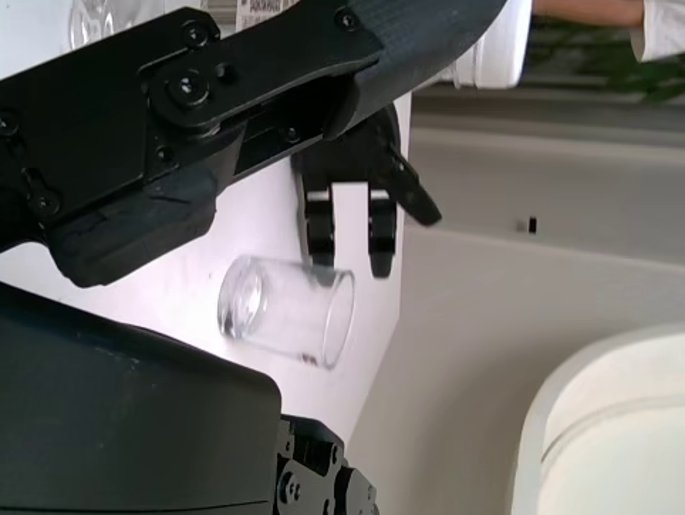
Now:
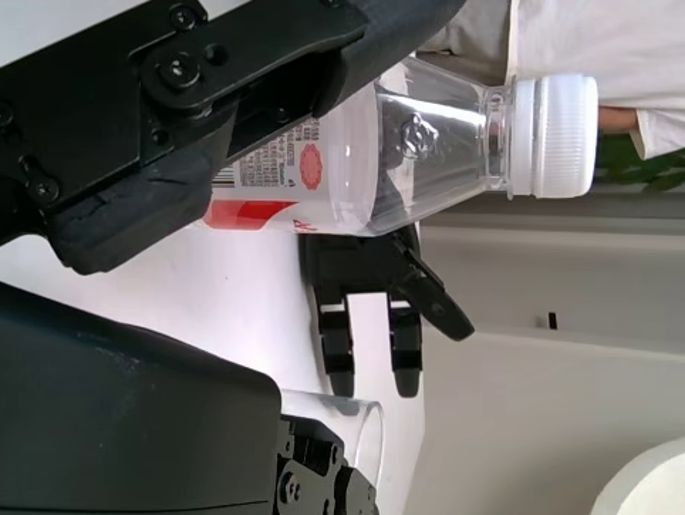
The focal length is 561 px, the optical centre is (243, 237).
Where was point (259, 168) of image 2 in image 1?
hidden
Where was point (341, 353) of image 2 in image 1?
[324, 237]
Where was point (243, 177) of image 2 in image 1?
hidden
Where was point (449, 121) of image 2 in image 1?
hidden
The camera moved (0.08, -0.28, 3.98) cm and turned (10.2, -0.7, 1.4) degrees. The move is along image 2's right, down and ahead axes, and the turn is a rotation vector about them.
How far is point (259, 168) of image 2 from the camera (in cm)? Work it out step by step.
Same point in image 1: hidden, so can't triangulate
Depth: about 15.3 cm
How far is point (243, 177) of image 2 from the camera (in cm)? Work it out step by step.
Same point in image 1: hidden, so can't triangulate
Depth: about 15.7 cm
